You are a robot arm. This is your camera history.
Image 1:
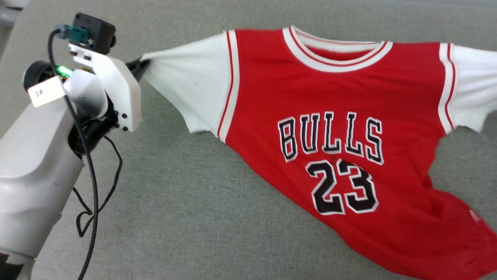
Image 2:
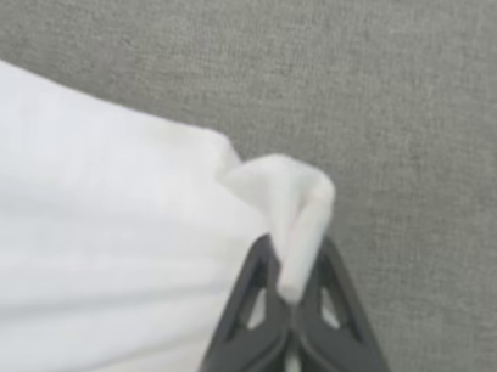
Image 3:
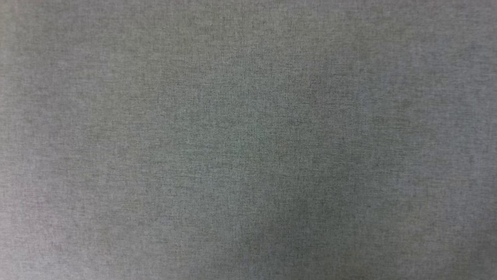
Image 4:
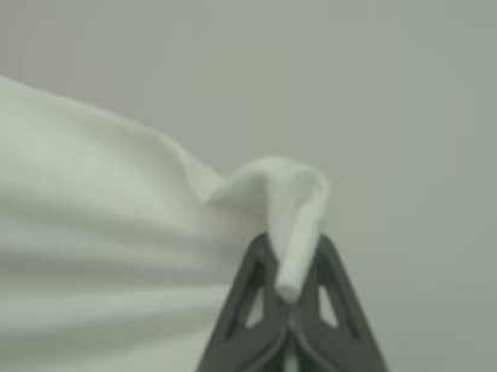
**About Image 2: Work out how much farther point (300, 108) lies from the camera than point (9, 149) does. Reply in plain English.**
Depth-wise, point (300, 108) exceeds point (9, 149) by 4.1 cm.

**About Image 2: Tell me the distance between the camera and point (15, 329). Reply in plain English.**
The z-distance from the camera to point (15, 329) is 15.0 cm.

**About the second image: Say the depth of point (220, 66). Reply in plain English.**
The image puts point (220, 66) at a depth of 20.4 cm.

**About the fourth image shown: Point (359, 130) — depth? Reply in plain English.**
From where the picture was taken, point (359, 130) is about 24.5 cm away.

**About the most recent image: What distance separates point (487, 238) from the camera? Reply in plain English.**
From the lens, point (487, 238) is about 25.5 cm away.

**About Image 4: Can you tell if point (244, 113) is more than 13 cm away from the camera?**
Yes.

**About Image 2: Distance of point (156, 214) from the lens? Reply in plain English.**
Point (156, 214) appears at a camera distance of 15.1 cm.

